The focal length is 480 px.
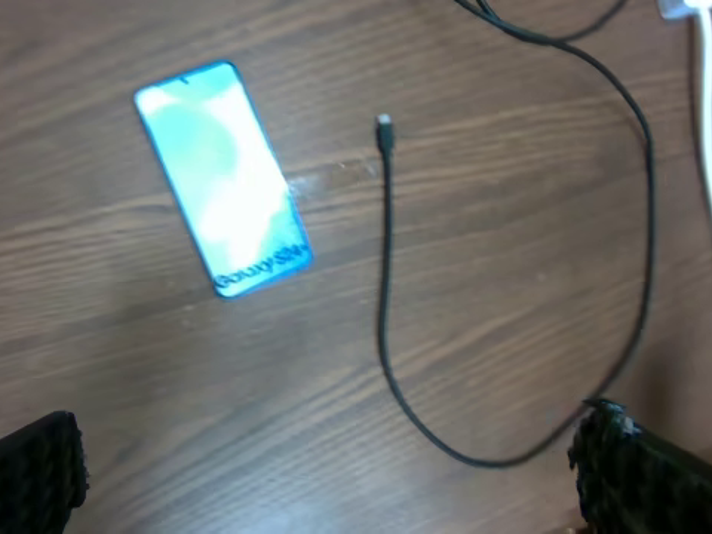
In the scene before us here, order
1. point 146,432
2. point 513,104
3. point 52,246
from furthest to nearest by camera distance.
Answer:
point 513,104
point 146,432
point 52,246

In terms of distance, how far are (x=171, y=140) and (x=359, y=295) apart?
0.178 m

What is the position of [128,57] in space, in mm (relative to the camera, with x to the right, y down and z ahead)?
(-158, -146, 322)

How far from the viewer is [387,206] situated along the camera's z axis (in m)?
0.377

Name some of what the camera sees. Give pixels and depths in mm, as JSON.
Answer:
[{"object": "phone", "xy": [223, 177], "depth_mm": 335}]

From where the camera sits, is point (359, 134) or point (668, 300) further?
point (668, 300)

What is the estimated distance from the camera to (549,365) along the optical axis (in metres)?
0.425

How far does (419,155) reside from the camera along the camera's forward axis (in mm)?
385

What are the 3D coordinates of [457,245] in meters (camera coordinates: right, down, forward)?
(0.081, -0.017, 0.397)

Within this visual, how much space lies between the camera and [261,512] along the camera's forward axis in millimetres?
356

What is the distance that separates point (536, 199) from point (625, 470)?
359mm

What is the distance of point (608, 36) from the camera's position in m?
0.434

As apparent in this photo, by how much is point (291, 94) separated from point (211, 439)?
261 millimetres

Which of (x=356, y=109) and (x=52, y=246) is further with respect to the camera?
(x=356, y=109)

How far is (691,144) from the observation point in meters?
0.463

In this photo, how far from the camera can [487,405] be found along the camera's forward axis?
40.8cm

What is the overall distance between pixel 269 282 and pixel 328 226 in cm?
6.2

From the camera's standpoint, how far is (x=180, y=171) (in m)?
0.327
